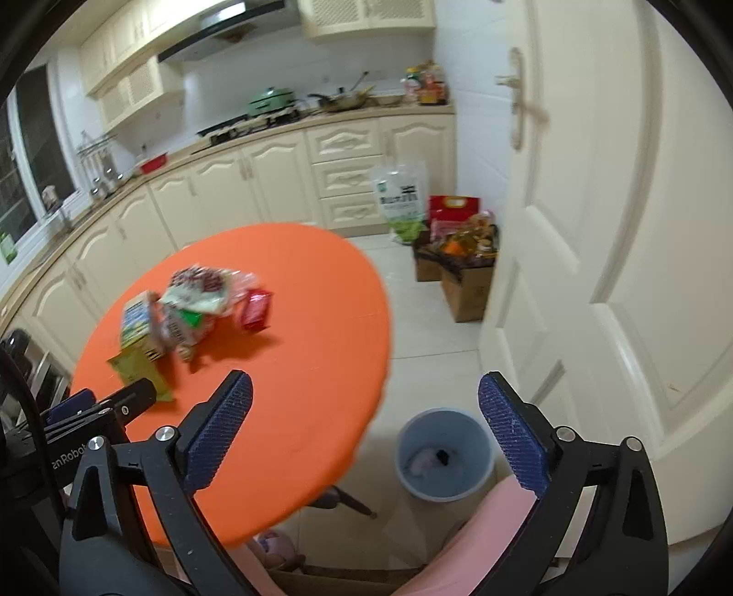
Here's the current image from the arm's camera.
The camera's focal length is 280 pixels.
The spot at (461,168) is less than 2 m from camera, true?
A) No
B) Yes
B)
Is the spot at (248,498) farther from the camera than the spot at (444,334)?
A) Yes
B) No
B)
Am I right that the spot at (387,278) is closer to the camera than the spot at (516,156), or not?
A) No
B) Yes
A)
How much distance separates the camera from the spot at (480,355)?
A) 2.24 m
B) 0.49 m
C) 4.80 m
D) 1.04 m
D)
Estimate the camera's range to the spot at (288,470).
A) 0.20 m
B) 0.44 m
A)
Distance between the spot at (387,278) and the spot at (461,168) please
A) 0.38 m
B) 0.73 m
B)
